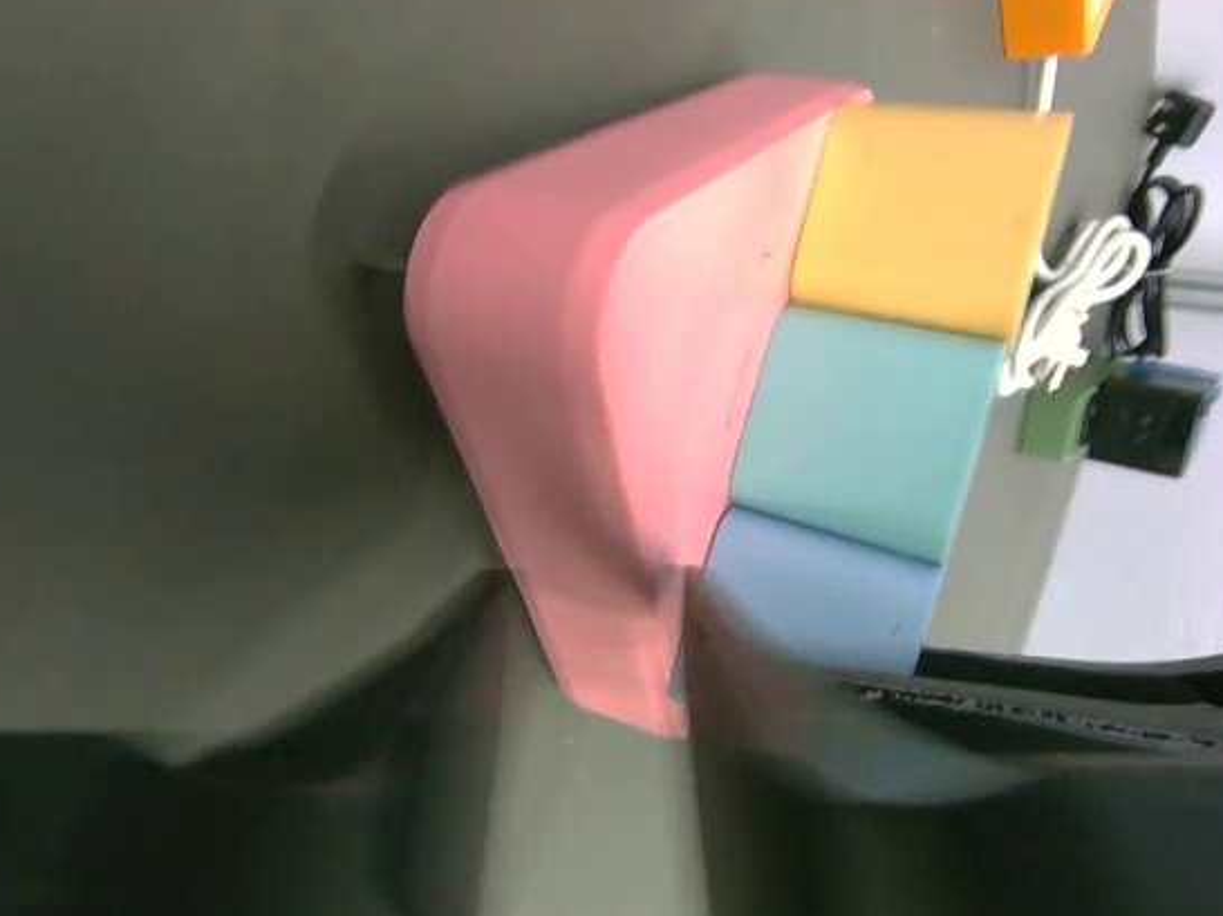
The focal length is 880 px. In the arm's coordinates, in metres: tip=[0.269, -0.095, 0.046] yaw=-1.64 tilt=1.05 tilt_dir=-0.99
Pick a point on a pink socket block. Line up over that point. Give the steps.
Pink socket block: at (596, 296)
Spot straight below the gripper: (590, 588)
Error right in the picture ≈ -0.021 m
Error up in the picture ≈ 0.052 m
Picture right, in the arm's axes = (cos(yaw), sin(yaw)) = (cos(-1.64), sin(-1.64)) = (-0.069, -0.998)
Picture up, in the arm's axes = (-sin(yaw), cos(yaw)) = (0.998, -0.069)
Move = error right * picture right + error up * picture up = -0.021 * (-0.069, -0.998) + 0.052 * (0.998, -0.069) = (0.053, 0.017) m
New position = tip + move = (0.269, -0.095) + (0.053, 0.017) = (0.322, -0.078) m
Length of the move = sqrt(0.053^2 + 0.017^2) = 0.056 m
Lined up before moving (within 0.02 m)? 0.056 >= 0.02, so no
